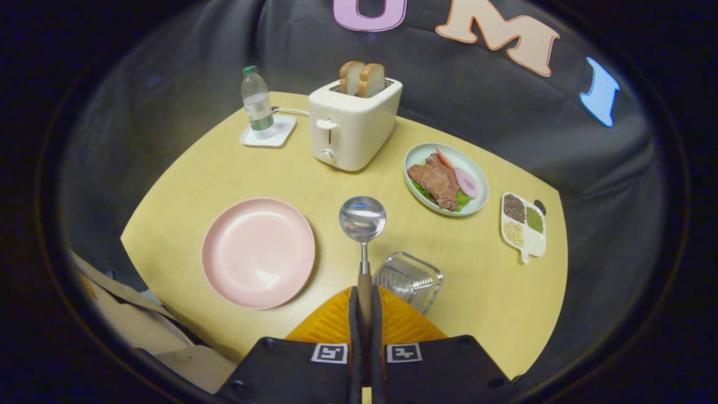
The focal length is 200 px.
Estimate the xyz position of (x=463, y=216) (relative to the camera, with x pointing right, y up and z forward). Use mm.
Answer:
(213, -32, 378)

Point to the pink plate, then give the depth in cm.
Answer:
[258,252], 31.2 cm

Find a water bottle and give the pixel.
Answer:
(256, 103)

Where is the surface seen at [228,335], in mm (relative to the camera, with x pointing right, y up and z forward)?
(-236, -263, 224)

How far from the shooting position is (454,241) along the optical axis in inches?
13.68

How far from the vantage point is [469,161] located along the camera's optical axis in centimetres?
44.1

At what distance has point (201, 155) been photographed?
446mm

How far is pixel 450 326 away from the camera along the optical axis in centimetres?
25.5

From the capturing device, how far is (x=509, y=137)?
49.9 cm

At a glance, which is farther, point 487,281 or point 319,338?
point 487,281

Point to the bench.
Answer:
(482, 288)

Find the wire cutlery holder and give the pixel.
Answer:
(409,280)

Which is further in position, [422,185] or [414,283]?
[422,185]

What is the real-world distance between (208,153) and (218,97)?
0.409 meters

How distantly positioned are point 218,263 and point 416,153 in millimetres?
490

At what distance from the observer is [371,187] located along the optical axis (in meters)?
0.411

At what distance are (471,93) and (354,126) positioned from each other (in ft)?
1.430

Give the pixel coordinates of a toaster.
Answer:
(353,124)

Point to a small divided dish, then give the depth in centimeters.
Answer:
[523, 225], 34.7 centimeters

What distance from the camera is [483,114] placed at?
49.6 centimetres

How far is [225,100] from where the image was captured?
0.627 metres

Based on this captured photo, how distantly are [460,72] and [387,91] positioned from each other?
1.019 ft

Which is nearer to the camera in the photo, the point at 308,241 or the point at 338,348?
the point at 338,348
